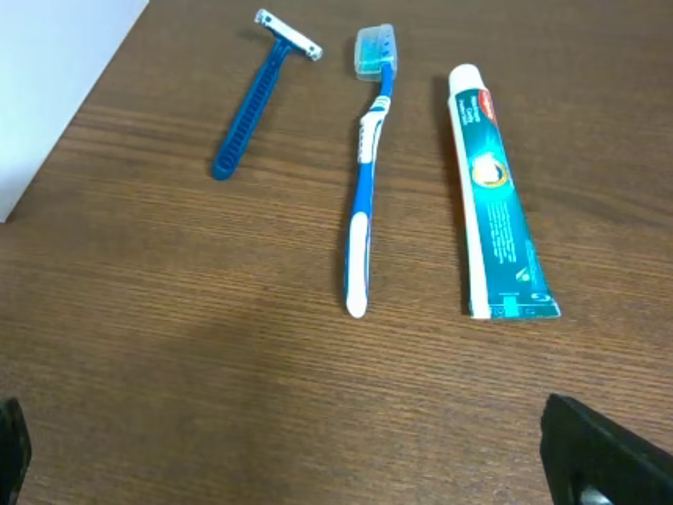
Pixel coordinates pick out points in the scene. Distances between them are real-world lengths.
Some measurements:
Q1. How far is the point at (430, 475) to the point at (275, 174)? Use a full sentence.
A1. The segment joining the point at (430, 475) and the point at (275, 174) has a length of 0.151 m.

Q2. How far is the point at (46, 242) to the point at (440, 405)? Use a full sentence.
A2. The segment joining the point at (46, 242) and the point at (440, 405) has a length of 0.184 m.

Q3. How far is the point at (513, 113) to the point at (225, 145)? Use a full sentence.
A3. The segment joining the point at (513, 113) and the point at (225, 145) has a length of 0.163 m.

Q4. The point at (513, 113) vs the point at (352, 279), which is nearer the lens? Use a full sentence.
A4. Between the point at (513, 113) and the point at (352, 279), the one closer to the camera is the point at (352, 279).

